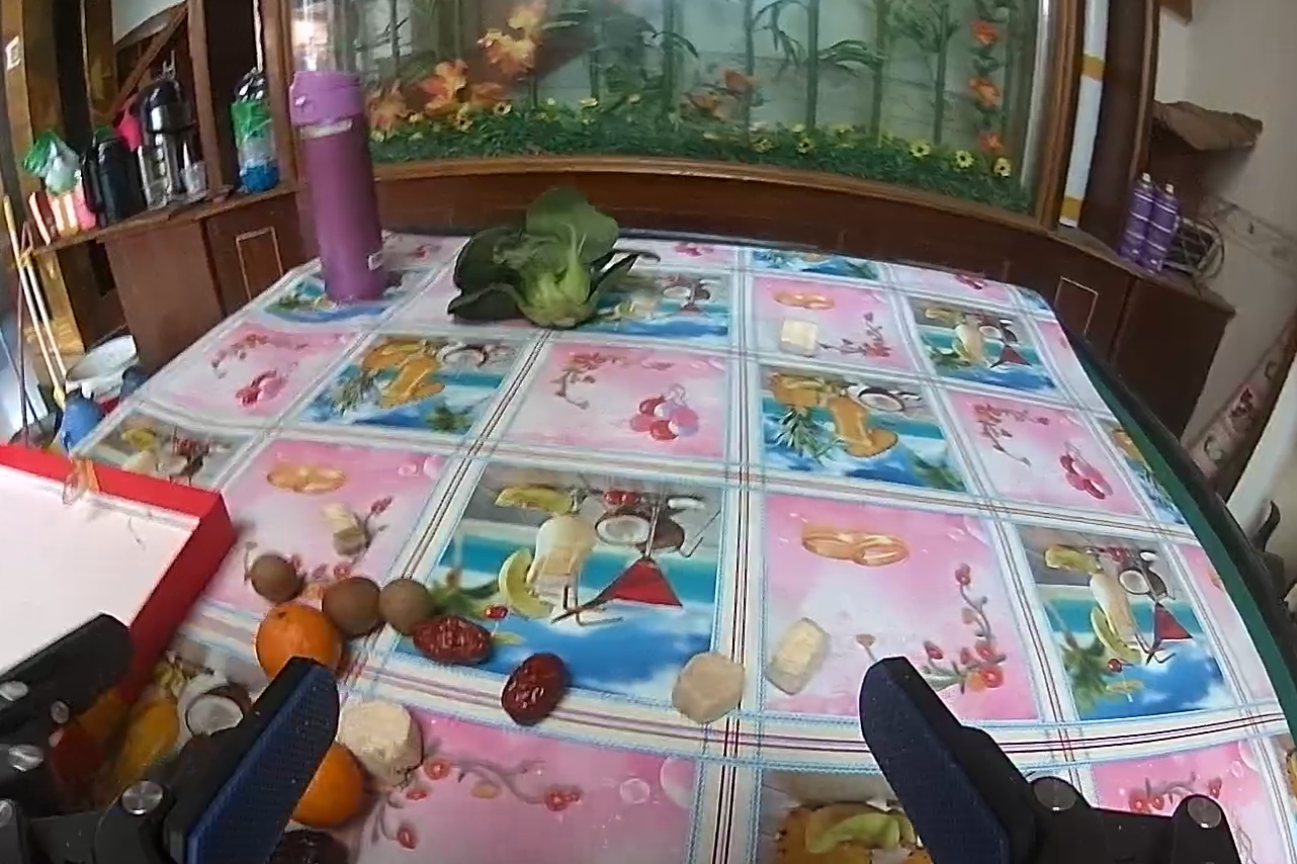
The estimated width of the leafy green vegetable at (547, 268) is twelve centimetres.
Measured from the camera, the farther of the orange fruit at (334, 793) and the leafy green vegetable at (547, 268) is the leafy green vegetable.
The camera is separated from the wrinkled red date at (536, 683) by twenty-one centimetres.
